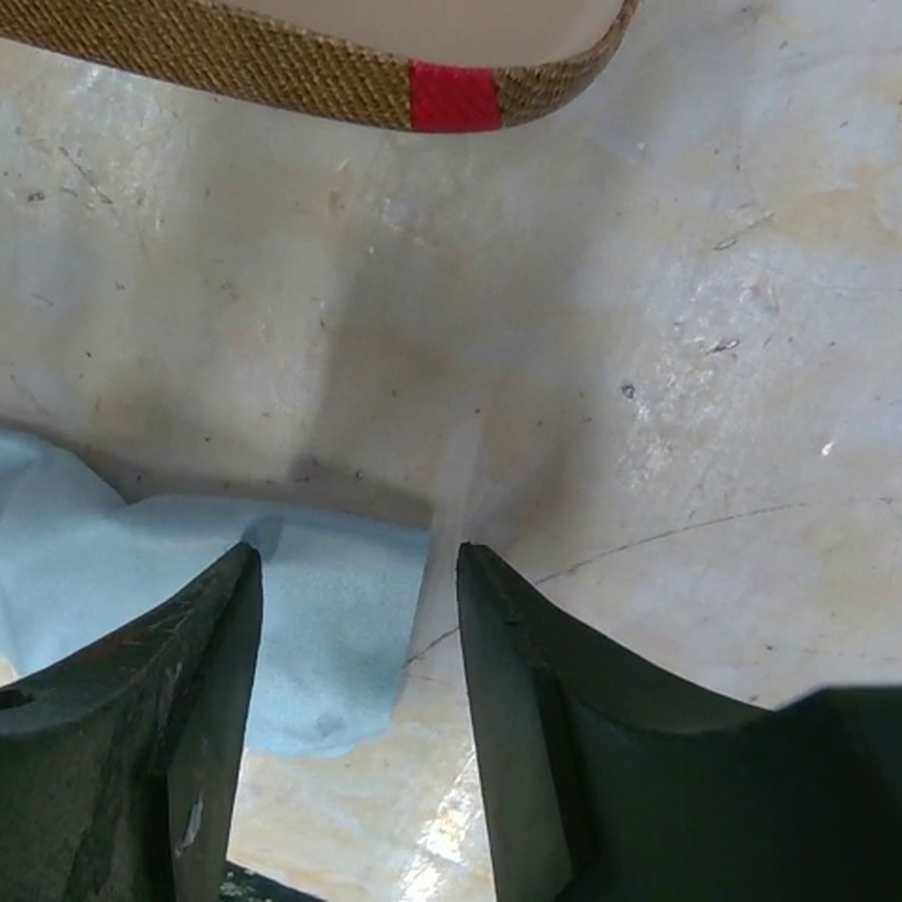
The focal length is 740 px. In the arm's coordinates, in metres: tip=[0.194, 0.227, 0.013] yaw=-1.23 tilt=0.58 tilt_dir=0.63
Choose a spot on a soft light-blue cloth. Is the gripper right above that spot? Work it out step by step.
Soft light-blue cloth: pixel (12, 553)
Spot straight below the gripper: (362, 556)
Gap right in the picture ≈ -0.074 m
Gap up in the picture ≈ -0.003 m
Picture right, in the arm's axes = (cos(yaw), sin(yaw)) = (cos(-1.23), sin(-1.23)) = (0.334, -0.942)
Picture up, in the arm's axes = (-sin(yaw), cos(yaw)) = (0.942, 0.334)
Move = gap right × picture right + gap up × picture up = -0.074 × (0.334, -0.942) + (-0.003) × (0.942, 0.334) = (-0.028, 0.069) m
New position = tip + move = (0.194, 0.227) + (-0.028, 0.069) = (0.166, 0.296) m
Length of the move = √((-0.028)² + 0.069²) = 0.074 m
Lined up (within 0.02 m)? 0.074 ≥ 0.02, so no
